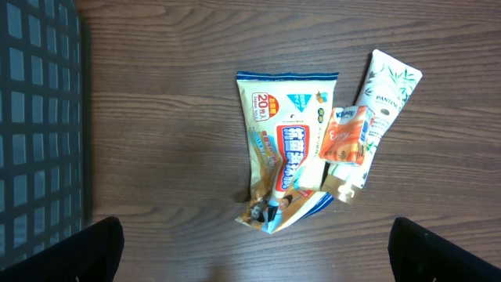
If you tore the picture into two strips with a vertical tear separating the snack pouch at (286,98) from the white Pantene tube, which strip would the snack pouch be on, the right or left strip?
left

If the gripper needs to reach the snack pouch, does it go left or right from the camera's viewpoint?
right

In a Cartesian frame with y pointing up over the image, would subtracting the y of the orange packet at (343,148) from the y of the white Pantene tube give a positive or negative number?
positive

